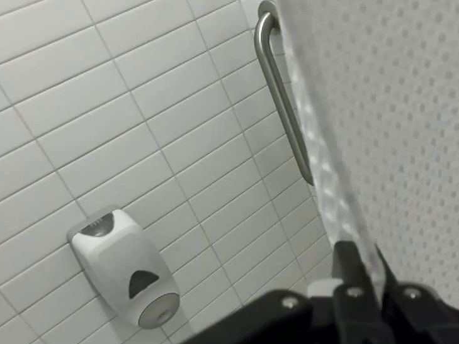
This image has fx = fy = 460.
**If a spotlight sweeping sideways lit the soap dispenser at pixel (125, 270) first and then the grab bar at pixel (283, 100), which way was it moving, right or left?**
right

**If someone looked at this image through the back of the sheet, on which side of the soap dispenser at pixel (125, 270) would they see the grab bar at pixel (283, 100), left or right?**
left

